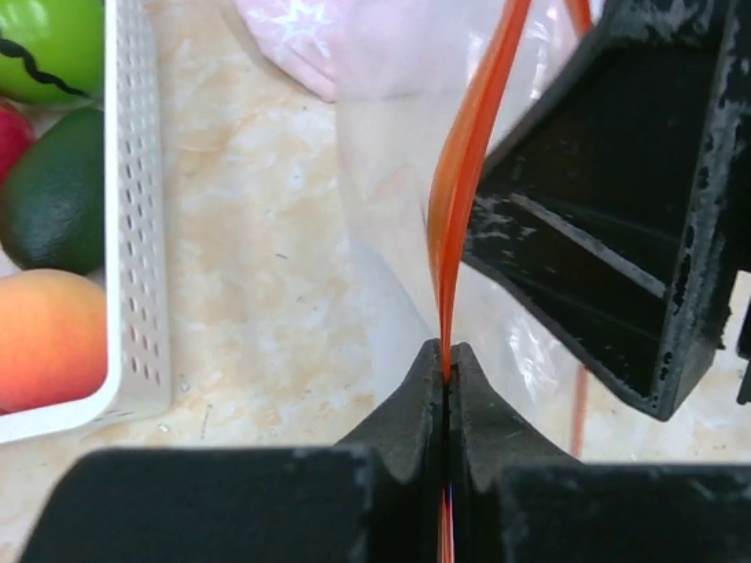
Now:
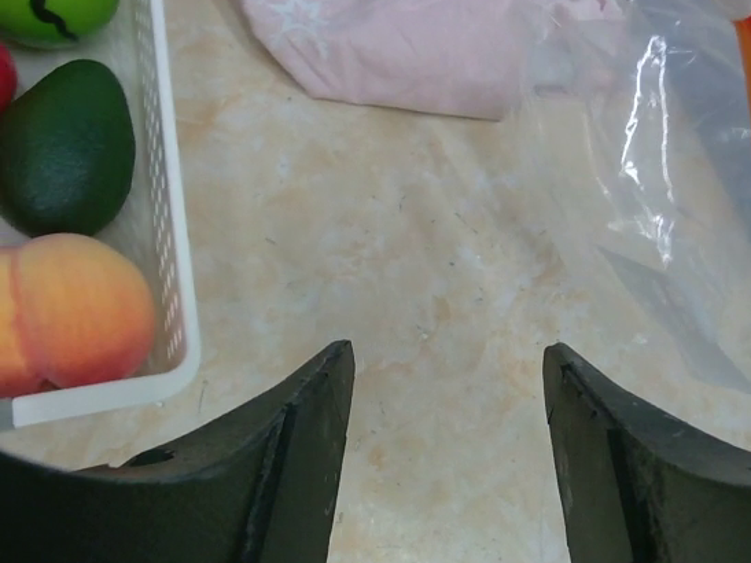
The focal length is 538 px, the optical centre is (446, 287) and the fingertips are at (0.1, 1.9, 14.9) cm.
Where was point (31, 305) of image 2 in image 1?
out of view
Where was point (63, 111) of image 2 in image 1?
[46, 157]
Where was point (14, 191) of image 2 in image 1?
[7, 232]
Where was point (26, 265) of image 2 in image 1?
out of view
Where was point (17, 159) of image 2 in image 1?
[9, 204]
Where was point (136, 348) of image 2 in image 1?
[82, 373]
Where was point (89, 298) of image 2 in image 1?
[26, 328]
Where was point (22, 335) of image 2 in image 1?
out of view
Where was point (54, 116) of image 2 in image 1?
[37, 162]
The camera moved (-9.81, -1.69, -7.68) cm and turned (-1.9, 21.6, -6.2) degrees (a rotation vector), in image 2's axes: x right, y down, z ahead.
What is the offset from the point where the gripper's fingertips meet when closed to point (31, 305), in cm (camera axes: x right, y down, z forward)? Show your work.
In image 1: out of view, so can't triangulate
Depth ≈ 20.6 cm
Right of the camera ≈ -16.1 cm
Down from the camera ≈ 0.7 cm
Offset = (right, down, depth) − fingertips = (-16.1, 0.7, 20.6) − (0.1, 1.9, 14.9) = (-16.2, -1.2, 5.7) cm
Between the fingers? no
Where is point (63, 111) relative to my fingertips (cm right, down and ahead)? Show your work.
In image 1: (46, 157)
Lens distortion: small
With the camera's turn undone = (46, 157) rotated by (1.9, -21.6, 6.2) degrees = (-400, -15)
Parallax in x = -400 − 63 = -463 px
Pixels from centre = -400 − 446 = -846 px
Depth = (focal length × move right − pixels from centre × move ahead) ÷ parallax = (538 × (-9.81) − (-846) × (-7.68)) ÷ (-463) = (-5277.78 − 6497.28) ÷ (-463) = -11775.06 ÷ (-463) = 25.4 cm
Right of the camera ≈ -18.3 cm
Down from the camera ≈ -8.5 cm
Offset = (right, down, depth) − fingertips = (-18.3, -8.5, 25.4) − (0.1, 1.9, 14.9) = (-18.4, -10.4, 10.5) cm
Between the fingers? no
